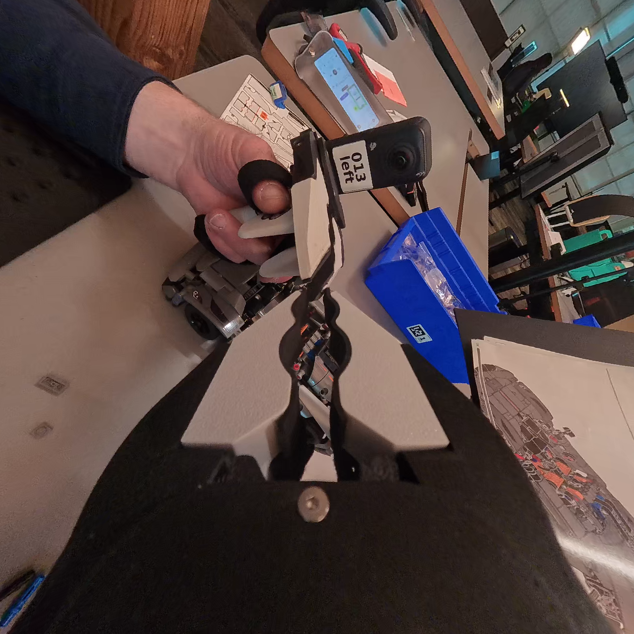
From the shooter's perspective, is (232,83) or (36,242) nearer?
(36,242)

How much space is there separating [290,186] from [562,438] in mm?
285

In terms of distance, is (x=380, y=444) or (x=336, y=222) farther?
(x=336, y=222)

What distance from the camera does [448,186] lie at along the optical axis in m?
0.818

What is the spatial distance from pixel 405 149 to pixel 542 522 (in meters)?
0.235

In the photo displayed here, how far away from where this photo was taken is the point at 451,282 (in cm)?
59.5

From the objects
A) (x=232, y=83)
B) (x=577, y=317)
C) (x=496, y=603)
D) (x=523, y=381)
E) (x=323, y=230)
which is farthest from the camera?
(x=577, y=317)

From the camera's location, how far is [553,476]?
18.9 centimetres

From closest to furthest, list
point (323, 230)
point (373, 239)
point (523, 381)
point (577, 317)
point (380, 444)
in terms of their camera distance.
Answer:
point (380, 444), point (323, 230), point (523, 381), point (373, 239), point (577, 317)

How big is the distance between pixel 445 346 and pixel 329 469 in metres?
0.285

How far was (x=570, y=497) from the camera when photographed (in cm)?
17.9

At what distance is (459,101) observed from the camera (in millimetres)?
1268

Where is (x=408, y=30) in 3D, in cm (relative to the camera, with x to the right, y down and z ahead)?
(36.0, -112.4, 106.4)

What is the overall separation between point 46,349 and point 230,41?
2059 millimetres

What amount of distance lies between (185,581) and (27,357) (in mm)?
258

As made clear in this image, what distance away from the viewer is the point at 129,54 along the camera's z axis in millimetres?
459

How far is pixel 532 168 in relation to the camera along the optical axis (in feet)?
4.167

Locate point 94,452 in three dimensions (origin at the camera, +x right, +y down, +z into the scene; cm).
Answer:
(-17.5, 10.6, 21.1)

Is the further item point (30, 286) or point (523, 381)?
point (523, 381)

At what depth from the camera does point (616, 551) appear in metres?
0.158

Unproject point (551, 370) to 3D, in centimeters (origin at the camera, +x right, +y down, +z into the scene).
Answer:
(23.3, 5.3, 26.7)

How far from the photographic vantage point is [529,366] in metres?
0.270

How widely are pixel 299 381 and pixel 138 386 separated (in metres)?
0.147
